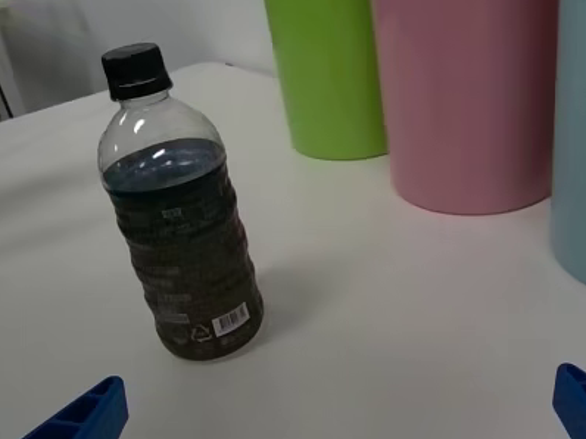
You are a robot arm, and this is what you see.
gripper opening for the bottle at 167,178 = 6.3 cm
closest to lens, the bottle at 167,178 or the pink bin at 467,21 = the bottle
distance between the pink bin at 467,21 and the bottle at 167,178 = 22.9 cm
